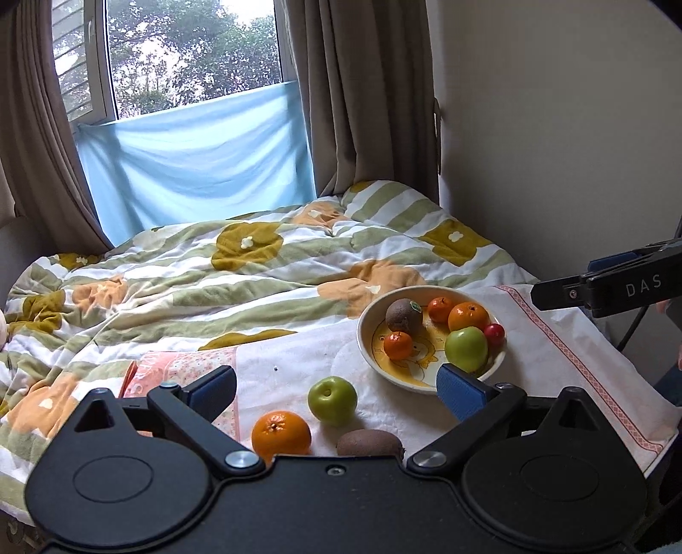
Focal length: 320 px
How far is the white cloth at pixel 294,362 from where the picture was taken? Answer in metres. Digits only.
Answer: 0.418
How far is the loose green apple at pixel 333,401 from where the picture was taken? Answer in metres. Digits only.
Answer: 0.315
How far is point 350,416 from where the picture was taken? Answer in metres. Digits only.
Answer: 0.326
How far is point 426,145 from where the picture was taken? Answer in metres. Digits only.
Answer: 1.347
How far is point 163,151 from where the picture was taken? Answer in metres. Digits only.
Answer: 1.249
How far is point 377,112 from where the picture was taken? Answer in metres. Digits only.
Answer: 1.171
